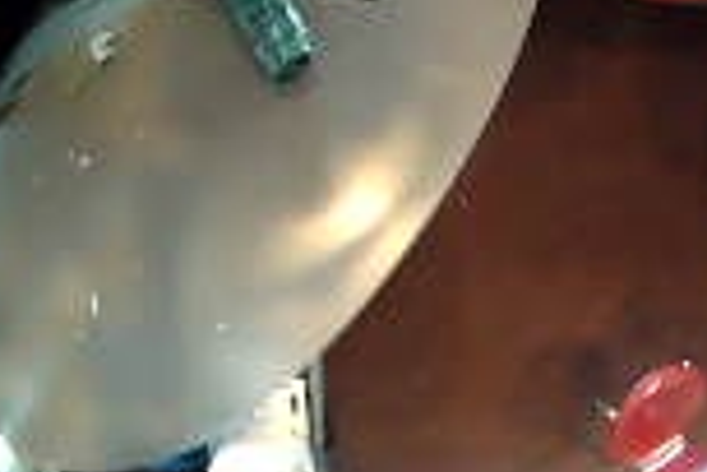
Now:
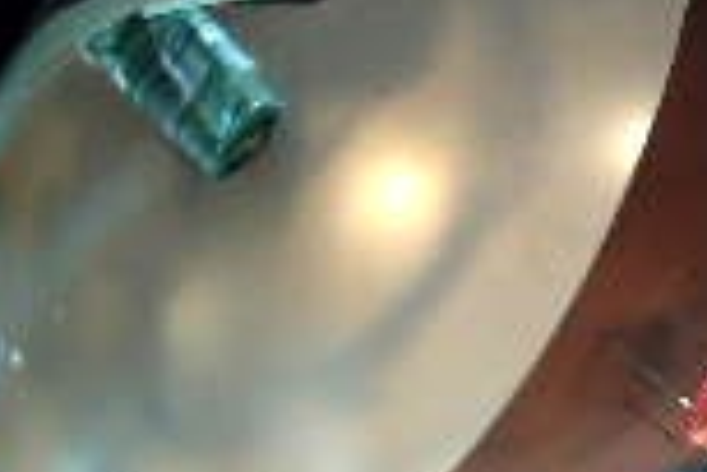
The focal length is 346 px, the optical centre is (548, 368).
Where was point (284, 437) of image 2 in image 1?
[243, 254]
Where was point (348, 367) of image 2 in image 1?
[299, 207]
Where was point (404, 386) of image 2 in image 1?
[328, 229]
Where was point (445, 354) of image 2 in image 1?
[358, 210]
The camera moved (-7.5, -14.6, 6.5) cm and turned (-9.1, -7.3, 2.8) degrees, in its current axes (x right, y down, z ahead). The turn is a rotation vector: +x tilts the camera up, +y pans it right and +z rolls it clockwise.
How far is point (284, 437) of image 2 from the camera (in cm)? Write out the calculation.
Match in image 1: (243, 254)
Lens distortion: too large to triangulate
Estimated depth ≈ 15.2 cm
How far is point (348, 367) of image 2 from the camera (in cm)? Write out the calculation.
Match in image 1: (299, 207)
Lens distortion: too large to triangulate
Estimated depth ≈ 14.8 cm
